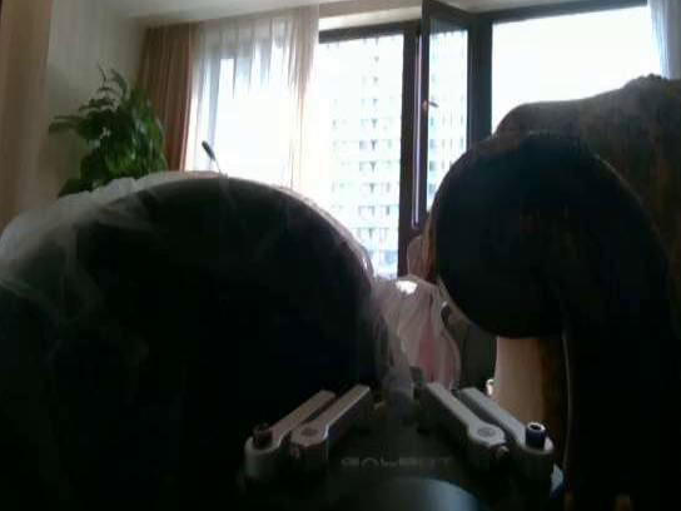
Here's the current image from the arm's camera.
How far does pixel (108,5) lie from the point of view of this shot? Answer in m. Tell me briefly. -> That's 3.49 m.
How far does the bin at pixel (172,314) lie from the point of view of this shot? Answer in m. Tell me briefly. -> That's 0.21 m.
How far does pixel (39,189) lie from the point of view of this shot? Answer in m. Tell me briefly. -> That's 2.98 m.
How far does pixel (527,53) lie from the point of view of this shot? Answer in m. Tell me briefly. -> That's 3.18 m.
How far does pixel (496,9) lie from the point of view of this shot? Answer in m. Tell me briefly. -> That's 3.24 m.
